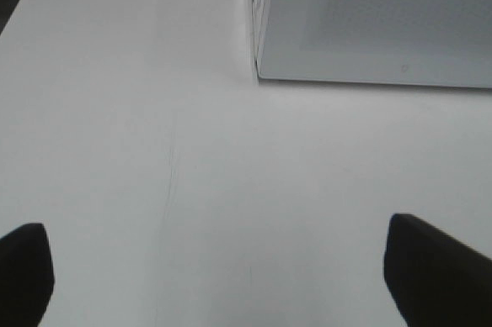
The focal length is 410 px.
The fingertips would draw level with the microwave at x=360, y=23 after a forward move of 379 mm.
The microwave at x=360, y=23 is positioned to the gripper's right.
